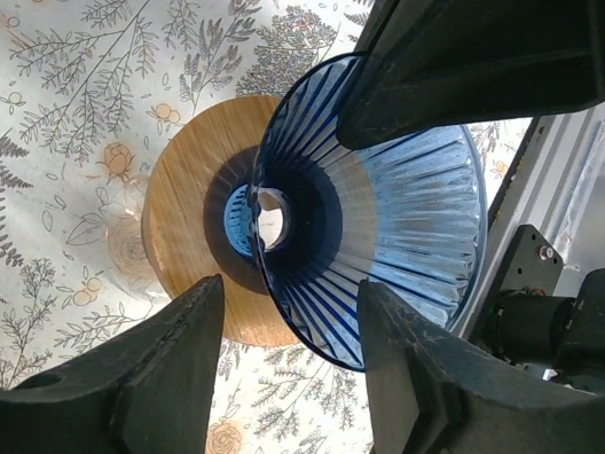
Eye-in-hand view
> How far back from the lens is the spot at pixel (440,157), in centimeters? No need to be exact.
17cm
> depth from camera for the spot at pixel (312,33)
Answer in centimeters. No need to be exact.
39cm
> For this image, determine the depth of the spot at pixel (111,273). Answer in centimeters. No need to be exact.
30cm
